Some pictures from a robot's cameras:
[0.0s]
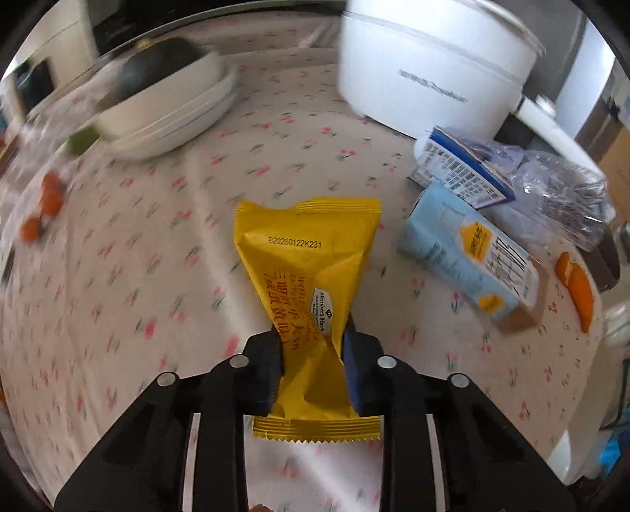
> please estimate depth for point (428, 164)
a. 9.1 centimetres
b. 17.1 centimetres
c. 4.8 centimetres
b
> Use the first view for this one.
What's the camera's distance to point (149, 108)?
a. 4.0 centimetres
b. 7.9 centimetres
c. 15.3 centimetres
c
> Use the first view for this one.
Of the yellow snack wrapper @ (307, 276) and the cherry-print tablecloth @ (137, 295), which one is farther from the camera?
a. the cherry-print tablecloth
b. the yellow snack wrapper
a
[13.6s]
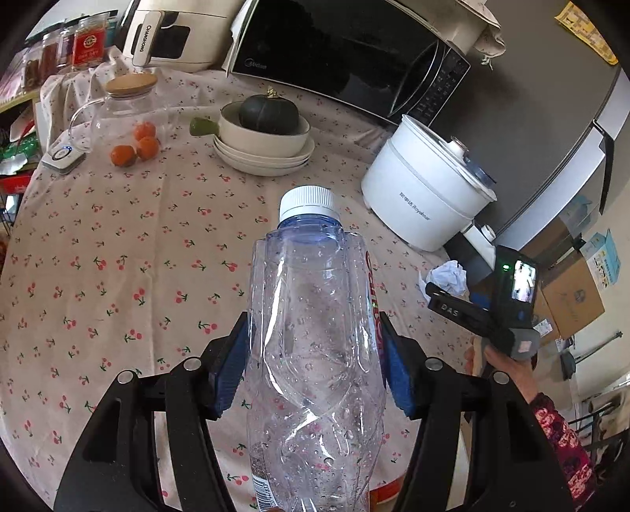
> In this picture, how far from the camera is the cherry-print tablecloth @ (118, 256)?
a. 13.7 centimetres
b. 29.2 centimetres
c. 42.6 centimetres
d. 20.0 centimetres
d
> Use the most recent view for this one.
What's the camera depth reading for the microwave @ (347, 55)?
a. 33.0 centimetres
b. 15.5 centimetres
a
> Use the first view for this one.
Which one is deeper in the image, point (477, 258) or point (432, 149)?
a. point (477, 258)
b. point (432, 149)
b
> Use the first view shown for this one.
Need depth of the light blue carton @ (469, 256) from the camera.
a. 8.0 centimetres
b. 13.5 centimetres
b
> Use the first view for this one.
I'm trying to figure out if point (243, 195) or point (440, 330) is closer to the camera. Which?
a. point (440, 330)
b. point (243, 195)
a
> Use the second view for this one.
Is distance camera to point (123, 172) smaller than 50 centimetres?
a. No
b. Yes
b
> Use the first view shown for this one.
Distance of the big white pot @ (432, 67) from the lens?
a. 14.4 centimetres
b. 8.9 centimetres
a
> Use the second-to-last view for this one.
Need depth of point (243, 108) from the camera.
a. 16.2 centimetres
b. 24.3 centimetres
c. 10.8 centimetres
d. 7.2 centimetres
b
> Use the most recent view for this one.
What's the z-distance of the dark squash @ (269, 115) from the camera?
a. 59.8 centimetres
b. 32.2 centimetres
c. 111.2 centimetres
b
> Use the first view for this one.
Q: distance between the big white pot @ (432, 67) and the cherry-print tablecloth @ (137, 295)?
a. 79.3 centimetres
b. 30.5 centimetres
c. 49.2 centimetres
b
